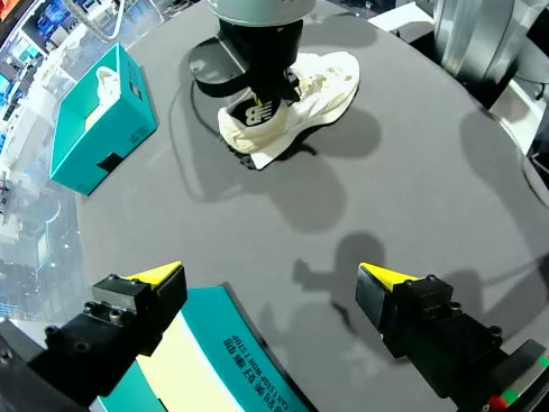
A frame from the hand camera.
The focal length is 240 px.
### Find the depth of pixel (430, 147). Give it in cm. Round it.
about 34cm

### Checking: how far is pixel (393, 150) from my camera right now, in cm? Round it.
about 36cm

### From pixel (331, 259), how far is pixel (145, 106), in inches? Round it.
about 21in

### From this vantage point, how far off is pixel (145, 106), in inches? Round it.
about 19in

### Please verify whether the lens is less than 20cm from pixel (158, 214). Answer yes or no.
no

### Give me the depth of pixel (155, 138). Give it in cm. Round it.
about 50cm

